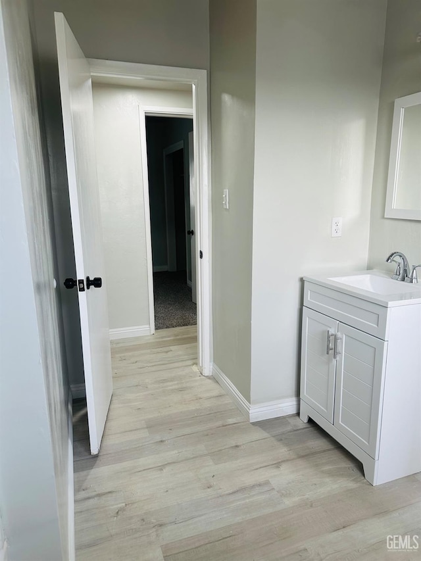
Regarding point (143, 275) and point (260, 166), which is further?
point (143, 275)

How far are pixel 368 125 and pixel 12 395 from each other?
2271mm

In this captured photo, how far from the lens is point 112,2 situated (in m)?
2.33

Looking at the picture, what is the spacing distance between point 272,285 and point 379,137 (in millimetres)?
1077

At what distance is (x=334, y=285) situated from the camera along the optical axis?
6.61 ft

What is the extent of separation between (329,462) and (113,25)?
2.78 m

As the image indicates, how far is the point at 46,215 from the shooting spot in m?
1.89

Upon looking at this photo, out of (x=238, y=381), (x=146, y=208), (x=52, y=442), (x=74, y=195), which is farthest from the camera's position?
(x=146, y=208)

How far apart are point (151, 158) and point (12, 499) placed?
20.1 feet

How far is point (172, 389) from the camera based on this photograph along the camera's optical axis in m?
2.77

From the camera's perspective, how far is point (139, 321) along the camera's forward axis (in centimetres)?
382

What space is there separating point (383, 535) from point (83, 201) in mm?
2006

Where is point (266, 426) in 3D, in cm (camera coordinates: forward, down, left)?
(233, 87, -34)

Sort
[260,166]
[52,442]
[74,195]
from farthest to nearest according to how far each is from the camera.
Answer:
[260,166]
[74,195]
[52,442]

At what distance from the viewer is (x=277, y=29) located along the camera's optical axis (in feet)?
6.59

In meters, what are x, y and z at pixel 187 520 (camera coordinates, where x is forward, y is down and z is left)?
(1.67, 1.03, 0.10)

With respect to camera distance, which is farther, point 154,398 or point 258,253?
point 154,398

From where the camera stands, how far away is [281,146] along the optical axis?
2127 millimetres

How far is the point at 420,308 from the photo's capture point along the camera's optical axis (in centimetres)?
176

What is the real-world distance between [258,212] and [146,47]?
1305mm

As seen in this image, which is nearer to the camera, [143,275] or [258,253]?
[258,253]

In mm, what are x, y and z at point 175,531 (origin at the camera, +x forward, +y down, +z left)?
(1617, 1041, 146)

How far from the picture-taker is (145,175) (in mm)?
3635
